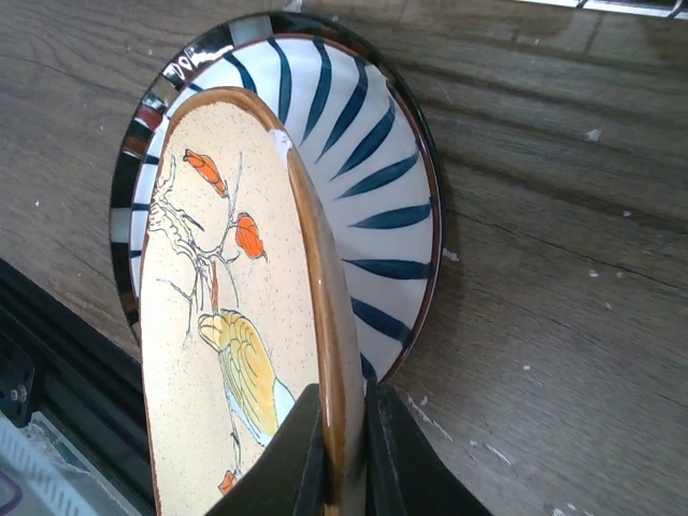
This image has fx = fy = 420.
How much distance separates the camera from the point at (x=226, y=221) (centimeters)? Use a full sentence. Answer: The point at (x=226, y=221) appears at a camera distance of 15.5 centimeters.
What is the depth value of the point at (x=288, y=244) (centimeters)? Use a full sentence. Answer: The z-distance from the camera to the point at (x=288, y=244) is 11.8 centimeters.
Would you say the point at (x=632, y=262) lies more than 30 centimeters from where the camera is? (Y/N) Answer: N
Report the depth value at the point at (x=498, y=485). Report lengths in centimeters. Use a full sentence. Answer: Seen from the camera, the point at (x=498, y=485) lies at a depth of 19.2 centimeters.
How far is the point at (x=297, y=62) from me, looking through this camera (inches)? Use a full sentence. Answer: In this image, the depth of the point at (x=297, y=62) is roughly 8.3 inches.
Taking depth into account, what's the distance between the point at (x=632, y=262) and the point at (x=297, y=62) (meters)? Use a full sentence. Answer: In the real scene, the point at (x=632, y=262) and the point at (x=297, y=62) are separated by 0.177 meters, point to point.
